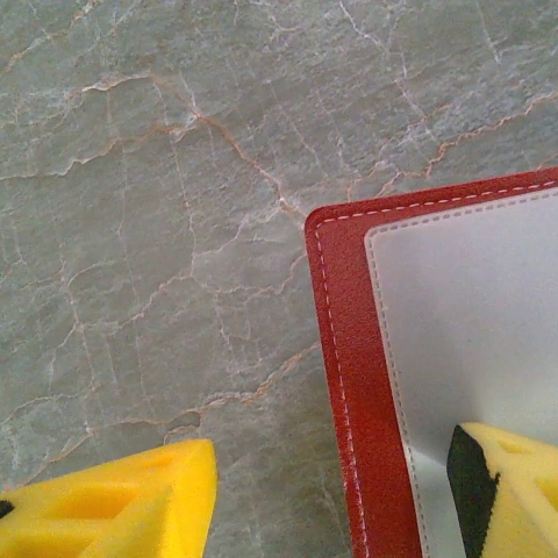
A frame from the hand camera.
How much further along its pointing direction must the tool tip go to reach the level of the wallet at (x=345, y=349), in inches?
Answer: 0.5
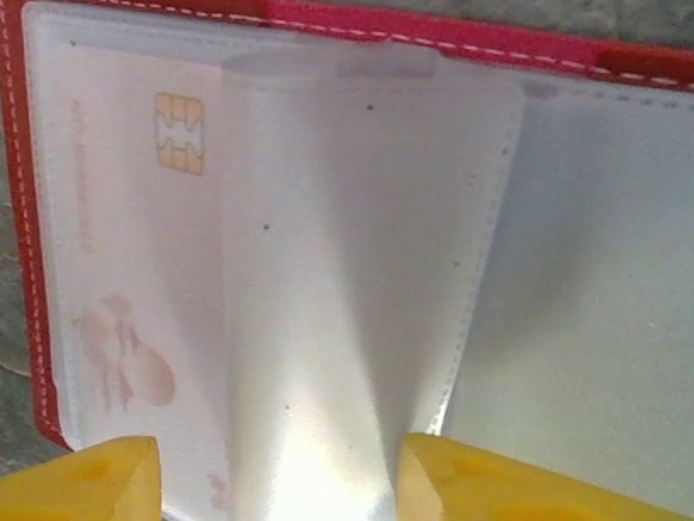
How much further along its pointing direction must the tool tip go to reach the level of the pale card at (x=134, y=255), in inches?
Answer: 1.3
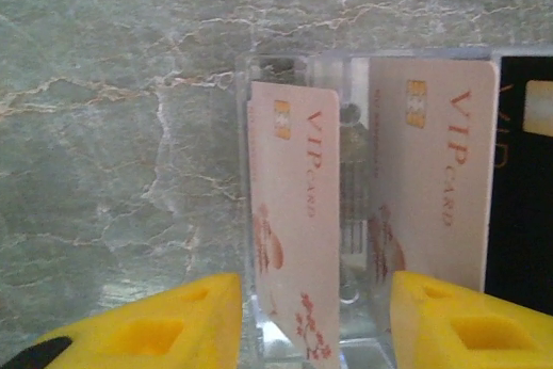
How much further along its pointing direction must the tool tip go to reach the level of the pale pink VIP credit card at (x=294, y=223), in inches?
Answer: 1.2
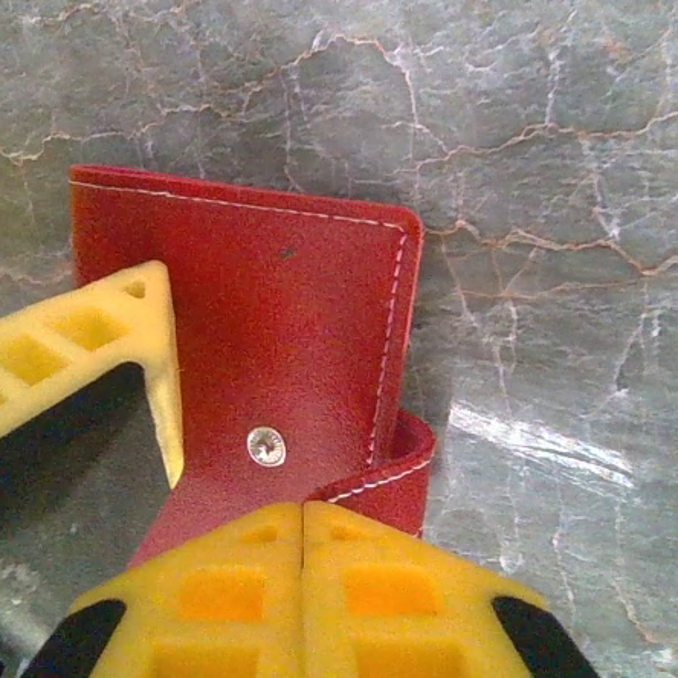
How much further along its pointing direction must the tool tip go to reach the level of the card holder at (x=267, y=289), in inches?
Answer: 1.6
